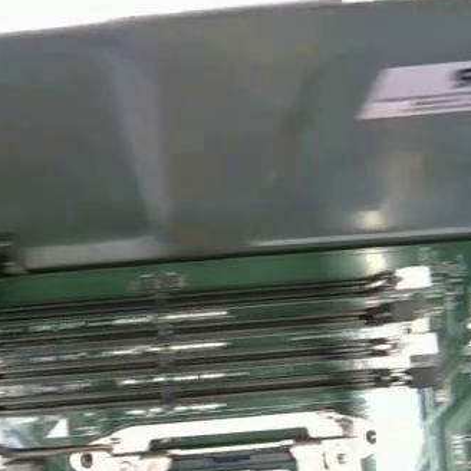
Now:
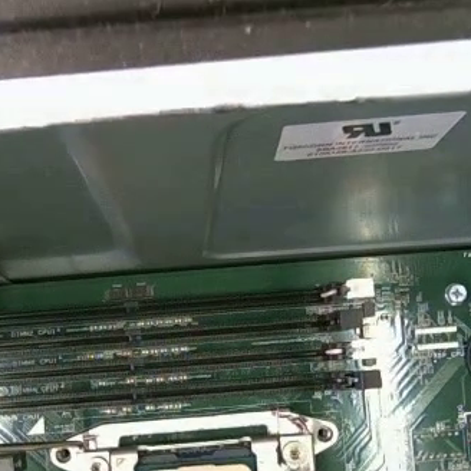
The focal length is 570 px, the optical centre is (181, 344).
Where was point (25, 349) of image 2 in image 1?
[45, 344]
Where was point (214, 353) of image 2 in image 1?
[252, 349]
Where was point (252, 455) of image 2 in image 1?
[293, 460]
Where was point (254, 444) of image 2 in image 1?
[296, 448]
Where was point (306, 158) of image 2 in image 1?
[392, 116]
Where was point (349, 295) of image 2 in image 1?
[399, 285]
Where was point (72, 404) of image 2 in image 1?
[97, 404]
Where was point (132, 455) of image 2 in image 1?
[163, 460]
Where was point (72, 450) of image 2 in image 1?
[97, 454]
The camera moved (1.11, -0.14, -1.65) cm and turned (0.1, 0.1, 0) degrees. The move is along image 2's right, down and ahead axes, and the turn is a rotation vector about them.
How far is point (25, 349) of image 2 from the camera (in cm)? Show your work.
Match in image 1: (45, 344)
Lens distortion: small
Without the rotation = (45, 344) rotated by (-0.1, -0.1, 0) degrees = (44, 345)
Parallax in x = 44 − 25 = 19 px
Pixels from centre = 44 − 181 = -137 px
Depth = (focal length × move right − pixels from centre × move ahead) ÷ parallax = (570 × 1.11 − (-137) × (-1.65)) ÷ 19 = (632.7 − 226.05) ÷ 19 = 406.65 ÷ 19 = 21.4 cm
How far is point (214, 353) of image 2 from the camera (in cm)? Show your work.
Match in image 1: (252, 349)
Lens distortion: small
Without the rotation = (252, 349) rotated by (-0.1, -0.1, 0) degrees = (251, 350)
Parallax in x = 251 − 214 = 37 px
Pixels from centre = 251 − 181 = 70 px
Depth = (focal length × move right − pixels from centre × move ahead) ÷ parallax = (570 × 1.11 − 70 × (-1.65)) ÷ 37 = (632.7 − (-115.5)) ÷ 37 = 748.2 ÷ 37 = 20.2 cm
